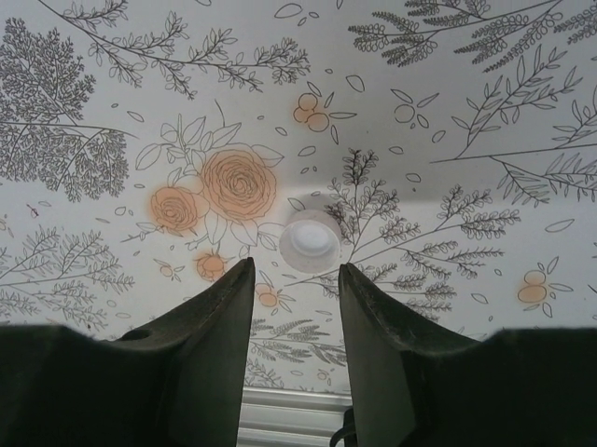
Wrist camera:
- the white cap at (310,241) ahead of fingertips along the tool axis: 0.029 metres
